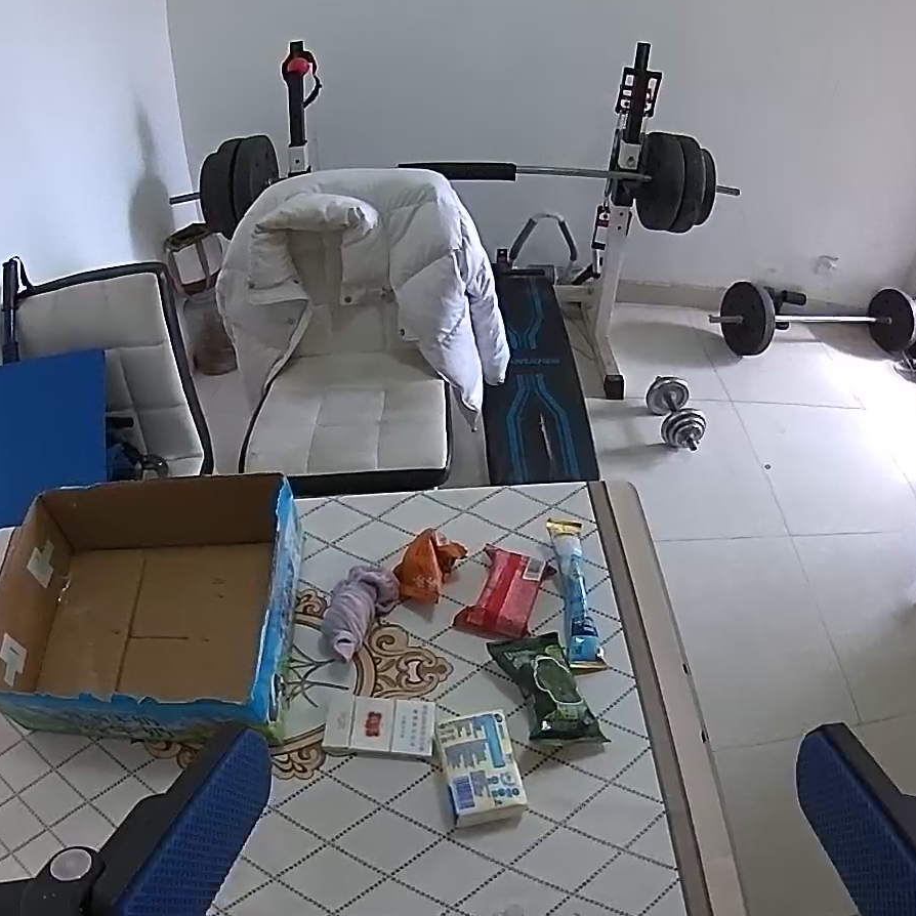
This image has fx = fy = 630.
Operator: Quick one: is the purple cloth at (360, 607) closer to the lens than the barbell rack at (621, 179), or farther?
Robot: closer
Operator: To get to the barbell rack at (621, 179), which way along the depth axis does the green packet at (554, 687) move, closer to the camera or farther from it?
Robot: farther
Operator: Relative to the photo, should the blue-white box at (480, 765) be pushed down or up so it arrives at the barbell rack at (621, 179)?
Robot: up
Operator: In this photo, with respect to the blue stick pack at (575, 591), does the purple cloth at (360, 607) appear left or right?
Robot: left
